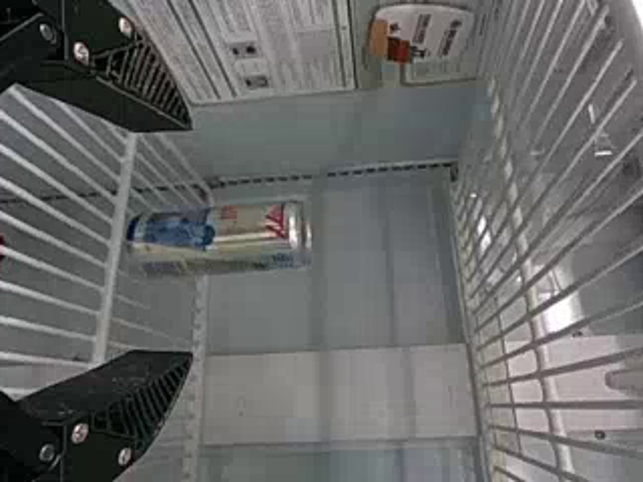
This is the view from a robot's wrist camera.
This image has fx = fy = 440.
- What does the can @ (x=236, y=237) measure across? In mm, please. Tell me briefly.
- Best guess: 48 millimeters.
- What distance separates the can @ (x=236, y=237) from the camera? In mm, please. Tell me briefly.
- 316 millimeters from the camera.
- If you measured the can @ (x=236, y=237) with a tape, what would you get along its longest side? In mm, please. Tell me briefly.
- Around 133 millimeters long.
